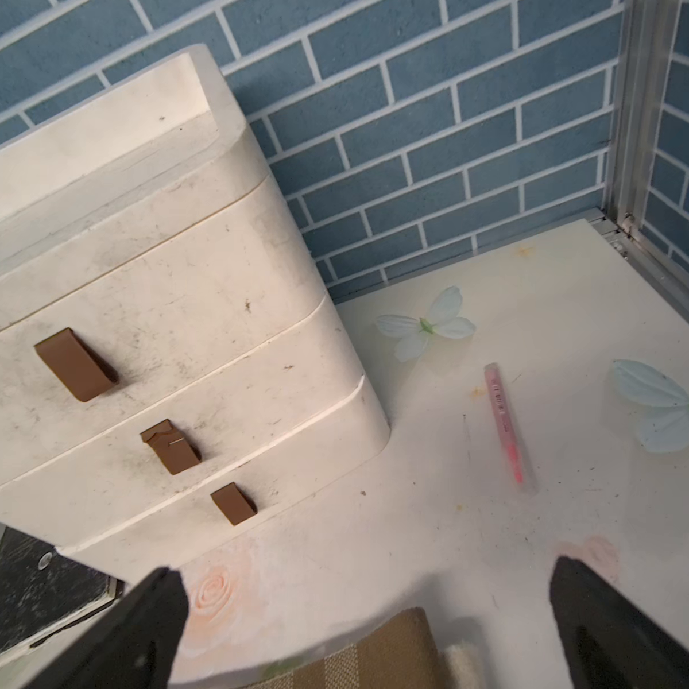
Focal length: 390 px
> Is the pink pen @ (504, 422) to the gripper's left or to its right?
From what I can see, right.
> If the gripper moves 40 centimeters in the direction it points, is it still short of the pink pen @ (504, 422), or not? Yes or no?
No.
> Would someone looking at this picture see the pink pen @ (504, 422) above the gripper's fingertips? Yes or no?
Yes.
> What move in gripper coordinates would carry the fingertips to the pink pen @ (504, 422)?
Move 12.0 centimeters to the right, 10.2 centimeters down and 20.4 centimeters forward.
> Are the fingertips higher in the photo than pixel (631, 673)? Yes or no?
Yes.
